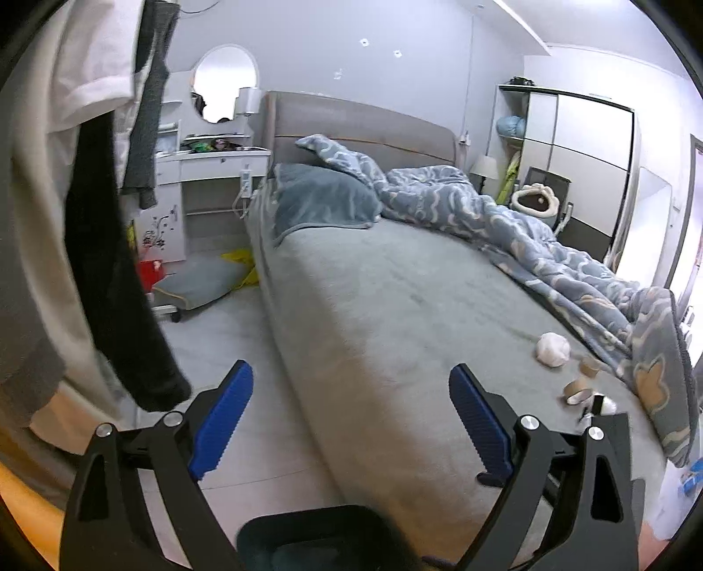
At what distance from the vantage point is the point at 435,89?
5.624 feet

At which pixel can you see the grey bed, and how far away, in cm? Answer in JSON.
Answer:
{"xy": [396, 307], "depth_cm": 50.4}

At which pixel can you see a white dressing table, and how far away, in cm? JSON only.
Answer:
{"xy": [211, 175], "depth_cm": 117.6}

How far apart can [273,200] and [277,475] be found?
0.95 meters

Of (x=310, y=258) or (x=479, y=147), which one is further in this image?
(x=479, y=147)

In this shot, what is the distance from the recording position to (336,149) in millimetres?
1198

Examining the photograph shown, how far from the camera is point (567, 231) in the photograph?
5.390 feet

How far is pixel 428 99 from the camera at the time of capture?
1739 mm

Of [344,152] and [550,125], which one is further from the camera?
[550,125]

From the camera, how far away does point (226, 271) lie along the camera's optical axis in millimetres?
1253

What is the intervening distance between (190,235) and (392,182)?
1337 millimetres

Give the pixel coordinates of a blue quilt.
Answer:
(549, 246)

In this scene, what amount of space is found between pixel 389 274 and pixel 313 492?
1.884ft

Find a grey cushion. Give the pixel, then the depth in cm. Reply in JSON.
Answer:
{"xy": [198, 285], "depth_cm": 108.4}

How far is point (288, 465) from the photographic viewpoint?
0.59m

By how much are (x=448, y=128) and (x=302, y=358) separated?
2.28 meters

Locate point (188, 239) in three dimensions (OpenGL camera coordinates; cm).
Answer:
(-101.1, 32.7, -146.2)

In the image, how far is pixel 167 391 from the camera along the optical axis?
14.17 inches

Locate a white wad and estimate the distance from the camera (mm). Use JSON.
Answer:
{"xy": [552, 348], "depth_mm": 372}

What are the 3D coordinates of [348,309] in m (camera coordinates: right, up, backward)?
(-0.001, -0.035, -0.512)

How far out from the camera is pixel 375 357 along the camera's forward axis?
408 mm

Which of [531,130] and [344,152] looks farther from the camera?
[531,130]
